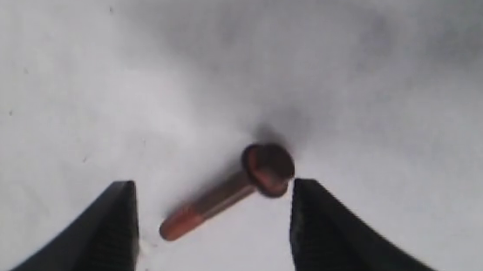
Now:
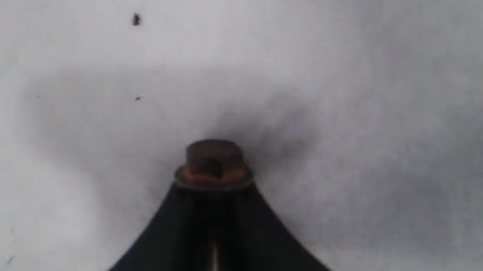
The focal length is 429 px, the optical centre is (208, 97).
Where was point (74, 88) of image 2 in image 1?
[74, 0]
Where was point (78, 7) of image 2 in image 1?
out of view
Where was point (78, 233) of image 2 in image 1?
[122, 106]
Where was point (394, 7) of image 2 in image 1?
out of view
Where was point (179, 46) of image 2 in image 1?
out of view
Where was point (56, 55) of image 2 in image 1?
out of view
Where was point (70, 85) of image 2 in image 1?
[70, 0]
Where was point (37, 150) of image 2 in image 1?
[71, 57]
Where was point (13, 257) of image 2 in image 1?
[90, 139]
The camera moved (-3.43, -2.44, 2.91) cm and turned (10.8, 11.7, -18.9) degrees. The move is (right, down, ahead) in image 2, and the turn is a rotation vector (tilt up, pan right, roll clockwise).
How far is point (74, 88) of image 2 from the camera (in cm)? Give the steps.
Match in image 1: (74, 0)
Lens distortion: small
Without the rotation = (74, 0) rotated by (-10.8, -11.7, 18.9) degrees = (7, 23)
Parallax in x = 7 - 74 = -67 px
Pixels from centre = 7 - 208 = -201 px
Depth = (focal length · move right - pixels from centre · move ahead) / parallax = (429 · (-3.43) - (-201) · 2.91) / (-67) = (-1471.47 - (-584.91)) / (-67) = -886.56 / (-67) = 13.2 cm
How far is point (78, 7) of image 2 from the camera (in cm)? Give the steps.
Match in image 1: out of view, so can't triangulate
Depth ≈ 12.7 cm
